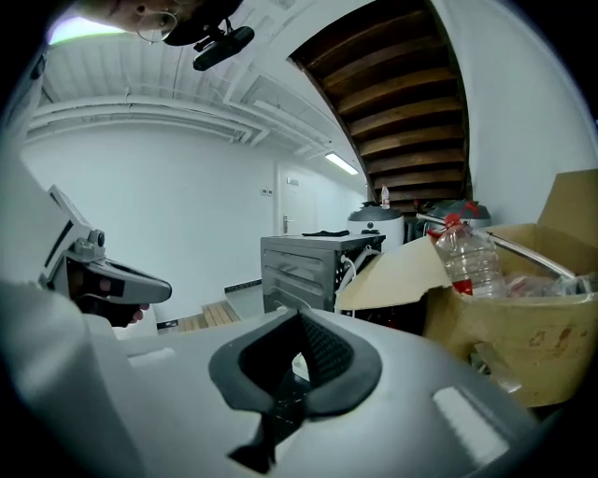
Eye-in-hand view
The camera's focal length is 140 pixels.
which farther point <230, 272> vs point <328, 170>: point <328, 170>
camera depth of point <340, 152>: 9.3 ft
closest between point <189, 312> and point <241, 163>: point <189, 312>
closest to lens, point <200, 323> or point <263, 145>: point <200, 323>
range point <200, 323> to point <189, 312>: 1.0 ft
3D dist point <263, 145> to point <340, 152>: 5.6 ft
